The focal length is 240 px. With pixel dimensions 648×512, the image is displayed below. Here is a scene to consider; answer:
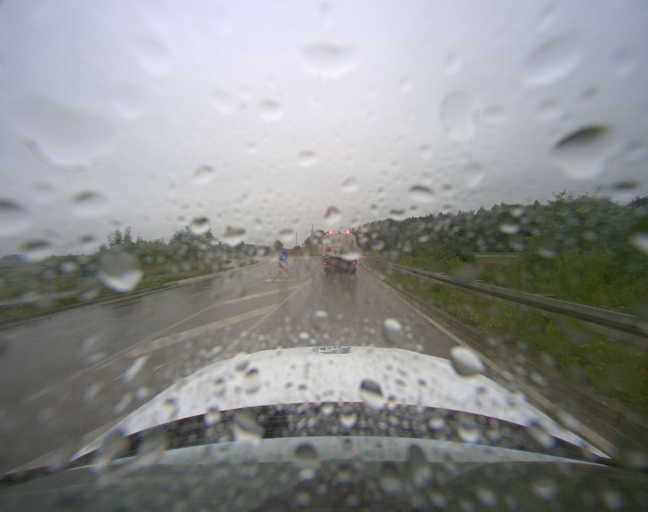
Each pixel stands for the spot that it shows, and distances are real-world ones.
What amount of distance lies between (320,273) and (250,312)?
426 inches

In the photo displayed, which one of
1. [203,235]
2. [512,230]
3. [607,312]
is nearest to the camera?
[607,312]

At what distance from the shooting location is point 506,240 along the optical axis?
6456cm

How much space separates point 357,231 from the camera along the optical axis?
16829 mm

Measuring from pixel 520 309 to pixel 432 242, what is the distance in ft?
135

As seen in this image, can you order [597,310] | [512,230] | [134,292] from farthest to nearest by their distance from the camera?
[512,230] → [134,292] → [597,310]

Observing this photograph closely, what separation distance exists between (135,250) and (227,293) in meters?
14.1

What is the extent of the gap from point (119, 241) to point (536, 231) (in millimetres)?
26105

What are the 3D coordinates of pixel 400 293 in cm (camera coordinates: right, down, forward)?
(273, 148, 924)

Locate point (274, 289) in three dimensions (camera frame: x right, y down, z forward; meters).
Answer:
(-3.07, 1.94, 13.77)

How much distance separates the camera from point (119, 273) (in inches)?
626

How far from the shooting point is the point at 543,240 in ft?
30.8

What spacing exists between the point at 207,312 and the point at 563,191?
12745 millimetres

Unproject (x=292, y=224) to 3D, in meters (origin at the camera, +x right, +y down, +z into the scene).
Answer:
(-2.06, -1.69, 13.91)

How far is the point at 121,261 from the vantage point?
1769cm

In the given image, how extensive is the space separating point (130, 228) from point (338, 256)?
15968 millimetres

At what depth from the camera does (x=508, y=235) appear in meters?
65.5

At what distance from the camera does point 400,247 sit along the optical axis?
111 ft

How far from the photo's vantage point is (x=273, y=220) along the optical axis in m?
13.7

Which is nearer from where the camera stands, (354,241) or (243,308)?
(243,308)

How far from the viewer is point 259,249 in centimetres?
1366

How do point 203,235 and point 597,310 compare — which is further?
point 203,235

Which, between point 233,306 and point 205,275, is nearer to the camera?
point 233,306
